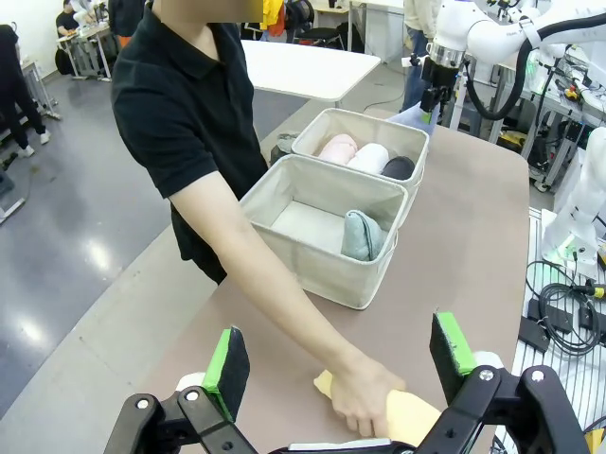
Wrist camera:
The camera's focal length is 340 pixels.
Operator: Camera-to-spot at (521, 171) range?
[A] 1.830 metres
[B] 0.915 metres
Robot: B
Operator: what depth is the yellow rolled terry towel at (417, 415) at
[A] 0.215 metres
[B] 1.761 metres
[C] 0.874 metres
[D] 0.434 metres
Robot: D
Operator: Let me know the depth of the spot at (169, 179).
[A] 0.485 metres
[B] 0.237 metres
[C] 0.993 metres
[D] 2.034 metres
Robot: A
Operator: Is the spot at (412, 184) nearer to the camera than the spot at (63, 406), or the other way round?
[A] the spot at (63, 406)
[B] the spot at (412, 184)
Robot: B
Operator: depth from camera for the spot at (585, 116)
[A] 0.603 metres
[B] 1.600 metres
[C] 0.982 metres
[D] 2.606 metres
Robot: B
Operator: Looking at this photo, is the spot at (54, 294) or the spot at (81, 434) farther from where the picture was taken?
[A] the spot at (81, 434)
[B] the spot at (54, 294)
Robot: B
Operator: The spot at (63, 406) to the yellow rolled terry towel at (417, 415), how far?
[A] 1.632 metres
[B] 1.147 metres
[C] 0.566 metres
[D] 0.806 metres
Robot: A
